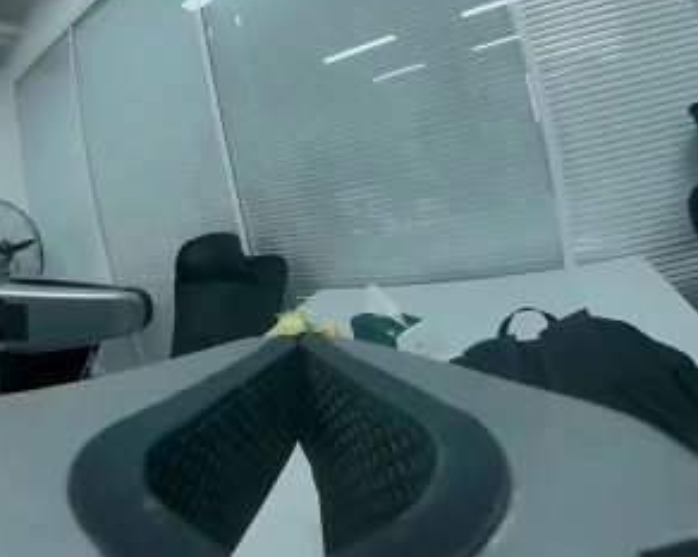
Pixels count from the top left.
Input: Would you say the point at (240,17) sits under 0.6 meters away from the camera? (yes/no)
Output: No.
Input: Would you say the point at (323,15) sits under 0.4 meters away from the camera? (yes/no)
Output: No.
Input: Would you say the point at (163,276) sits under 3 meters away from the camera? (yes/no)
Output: Yes.
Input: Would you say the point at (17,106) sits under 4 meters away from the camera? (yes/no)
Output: Yes.
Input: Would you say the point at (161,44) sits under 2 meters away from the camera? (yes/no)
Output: Yes.
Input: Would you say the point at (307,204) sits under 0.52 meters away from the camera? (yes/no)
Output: No.
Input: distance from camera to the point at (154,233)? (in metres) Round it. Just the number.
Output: 1.6
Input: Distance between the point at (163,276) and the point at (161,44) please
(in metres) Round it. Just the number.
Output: 1.1
